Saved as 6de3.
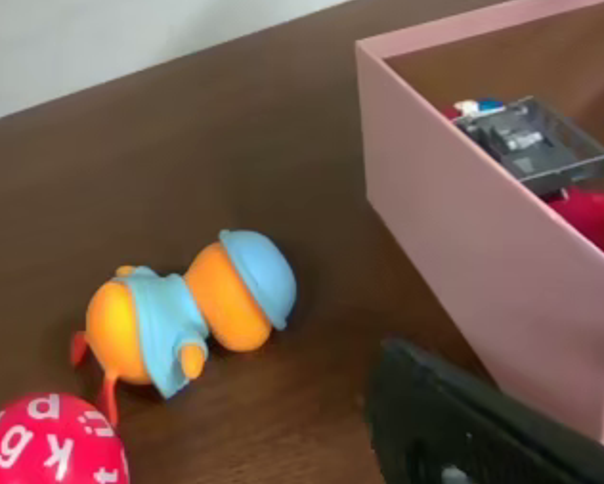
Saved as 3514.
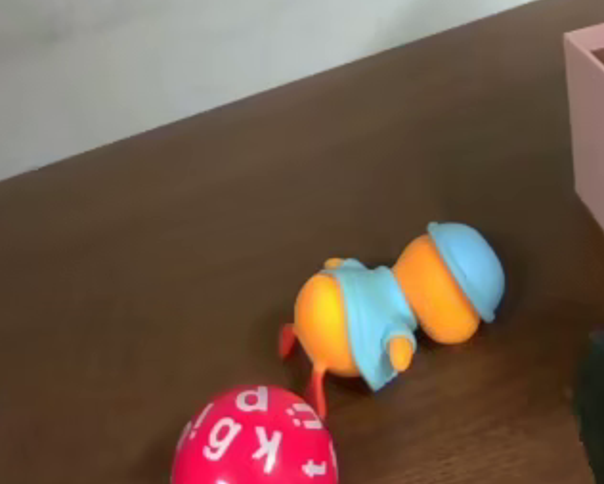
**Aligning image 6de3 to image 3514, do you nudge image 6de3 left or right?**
right

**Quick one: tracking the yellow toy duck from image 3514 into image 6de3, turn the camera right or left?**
left

